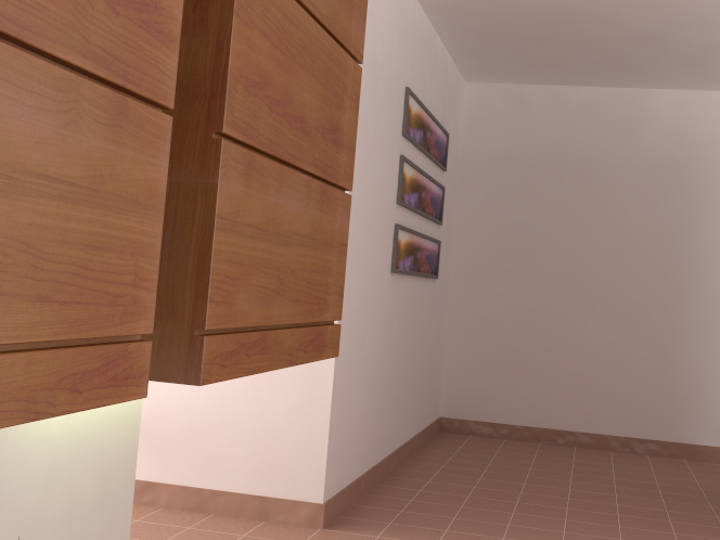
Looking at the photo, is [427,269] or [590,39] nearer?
[590,39]

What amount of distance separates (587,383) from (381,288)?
2520mm

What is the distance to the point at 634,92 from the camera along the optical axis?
6576 millimetres

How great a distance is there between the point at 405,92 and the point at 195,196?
3.32 m

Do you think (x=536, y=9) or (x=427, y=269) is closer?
(x=536, y=9)

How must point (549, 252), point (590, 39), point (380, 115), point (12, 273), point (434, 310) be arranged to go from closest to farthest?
point (12, 273) → point (380, 115) → point (590, 39) → point (434, 310) → point (549, 252)

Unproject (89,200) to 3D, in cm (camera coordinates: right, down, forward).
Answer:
(-35, -9, 125)

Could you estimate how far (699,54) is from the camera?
5.56 meters

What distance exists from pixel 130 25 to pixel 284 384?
278 centimetres

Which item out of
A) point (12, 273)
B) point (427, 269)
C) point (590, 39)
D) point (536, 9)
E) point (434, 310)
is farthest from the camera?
point (434, 310)

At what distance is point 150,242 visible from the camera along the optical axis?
1424 mm

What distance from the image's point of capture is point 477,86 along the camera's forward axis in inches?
269

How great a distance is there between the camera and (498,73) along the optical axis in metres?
6.49

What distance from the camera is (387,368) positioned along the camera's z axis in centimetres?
495

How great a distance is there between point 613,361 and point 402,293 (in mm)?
2093

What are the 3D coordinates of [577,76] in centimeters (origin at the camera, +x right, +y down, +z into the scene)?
(146, -130, 638)

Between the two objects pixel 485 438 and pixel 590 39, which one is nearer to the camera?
pixel 590 39

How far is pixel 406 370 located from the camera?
17.9ft

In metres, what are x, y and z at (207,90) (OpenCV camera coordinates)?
(-0.26, -0.31, 1.67)

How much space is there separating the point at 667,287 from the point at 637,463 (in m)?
1.23

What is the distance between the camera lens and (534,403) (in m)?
6.67

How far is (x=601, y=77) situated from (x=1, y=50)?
5.77m

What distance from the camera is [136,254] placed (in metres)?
1.38
